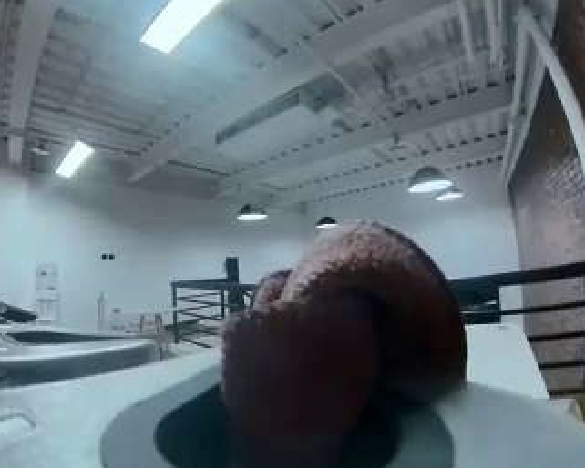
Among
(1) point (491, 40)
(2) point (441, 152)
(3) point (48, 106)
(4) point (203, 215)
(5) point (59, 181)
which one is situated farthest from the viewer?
(4) point (203, 215)

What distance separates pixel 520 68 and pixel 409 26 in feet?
3.500

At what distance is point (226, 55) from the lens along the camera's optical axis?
2.114 meters

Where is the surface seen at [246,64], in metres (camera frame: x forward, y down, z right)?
(2.260, -1.573, -0.424)

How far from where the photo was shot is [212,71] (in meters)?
2.312

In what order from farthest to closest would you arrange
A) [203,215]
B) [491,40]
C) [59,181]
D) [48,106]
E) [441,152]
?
1. [203,215]
2. [441,152]
3. [59,181]
4. [48,106]
5. [491,40]

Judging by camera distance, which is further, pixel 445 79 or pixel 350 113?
pixel 350 113

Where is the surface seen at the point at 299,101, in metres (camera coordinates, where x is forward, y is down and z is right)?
(2.519, -1.308, 0.076)

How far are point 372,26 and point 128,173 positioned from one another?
4.470 metres

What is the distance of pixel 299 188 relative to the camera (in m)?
6.201

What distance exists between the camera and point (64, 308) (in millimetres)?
3420

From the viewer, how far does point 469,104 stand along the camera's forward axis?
9.208 ft

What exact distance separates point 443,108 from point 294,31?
2.201 metres

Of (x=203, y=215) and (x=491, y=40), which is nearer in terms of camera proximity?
(x=491, y=40)

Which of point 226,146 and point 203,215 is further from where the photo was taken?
point 203,215

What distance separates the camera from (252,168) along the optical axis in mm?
5009

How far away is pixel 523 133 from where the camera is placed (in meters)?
2.665

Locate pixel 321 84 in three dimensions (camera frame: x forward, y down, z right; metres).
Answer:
(2.597, -1.544, 0.310)

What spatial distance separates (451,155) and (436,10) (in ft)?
12.400

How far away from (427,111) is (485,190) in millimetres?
3368

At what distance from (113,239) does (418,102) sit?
504.8cm

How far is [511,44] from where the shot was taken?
5.420 ft

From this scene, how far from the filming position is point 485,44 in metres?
1.756
